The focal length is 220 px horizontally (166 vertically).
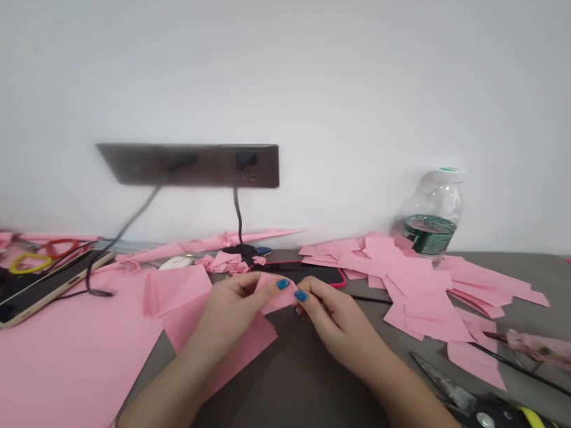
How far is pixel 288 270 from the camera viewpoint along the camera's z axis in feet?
1.450

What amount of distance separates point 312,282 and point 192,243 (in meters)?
0.238

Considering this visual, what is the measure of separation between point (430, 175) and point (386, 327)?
0.262 m

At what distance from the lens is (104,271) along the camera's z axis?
36.9 cm

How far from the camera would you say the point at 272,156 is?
28.9cm

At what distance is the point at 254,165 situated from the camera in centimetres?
29.7

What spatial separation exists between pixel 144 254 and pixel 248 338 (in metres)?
0.262

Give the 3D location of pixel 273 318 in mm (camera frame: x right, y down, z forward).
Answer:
(-16, 177, 289)

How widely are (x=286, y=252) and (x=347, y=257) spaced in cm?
11.5

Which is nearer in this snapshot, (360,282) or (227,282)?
(227,282)

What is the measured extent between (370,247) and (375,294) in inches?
3.73

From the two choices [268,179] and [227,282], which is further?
[268,179]

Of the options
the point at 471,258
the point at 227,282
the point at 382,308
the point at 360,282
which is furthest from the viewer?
the point at 471,258

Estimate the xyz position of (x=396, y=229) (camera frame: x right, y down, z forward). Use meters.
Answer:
(0.185, 0.034, 0.371)

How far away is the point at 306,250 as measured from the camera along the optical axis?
0.424m

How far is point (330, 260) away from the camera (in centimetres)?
38.2

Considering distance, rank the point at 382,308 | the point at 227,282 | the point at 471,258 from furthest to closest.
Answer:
the point at 471,258 → the point at 382,308 → the point at 227,282

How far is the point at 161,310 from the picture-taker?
0.297m

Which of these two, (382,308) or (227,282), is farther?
(382,308)

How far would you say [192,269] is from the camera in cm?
35.6

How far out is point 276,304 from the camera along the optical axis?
24.7 centimetres

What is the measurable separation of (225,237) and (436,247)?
324mm

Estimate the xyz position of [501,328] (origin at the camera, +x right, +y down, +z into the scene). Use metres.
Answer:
(0.258, 0.182, 0.281)
